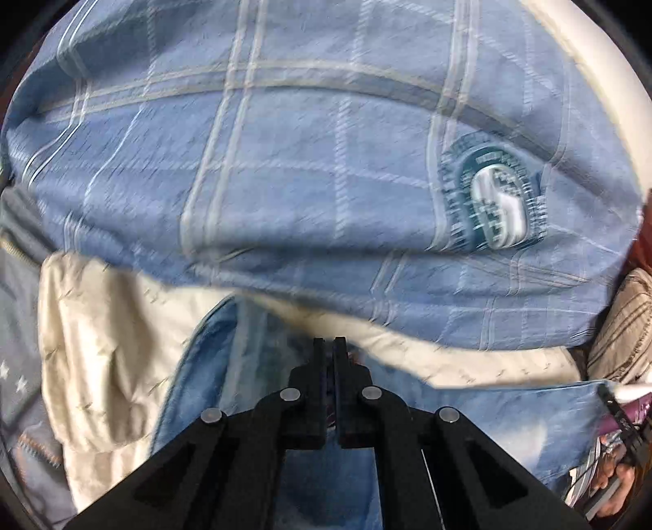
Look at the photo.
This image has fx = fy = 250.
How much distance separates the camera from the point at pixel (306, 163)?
13.1 centimetres
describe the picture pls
A black gripper is held over a pile of clothes or fabric, with a blue plaid piece on top and beige and denim pieces below it.
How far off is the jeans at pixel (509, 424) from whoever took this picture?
22.6 centimetres
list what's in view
blue plaid fabric, beige patterned cloth, denim, grey starred fabric, striped cloth, black gripper, part of a hand
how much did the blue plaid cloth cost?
Can't tell its price from the photo.
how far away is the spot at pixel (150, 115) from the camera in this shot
10.5 centimetres
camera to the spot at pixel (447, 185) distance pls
15.3 centimetres
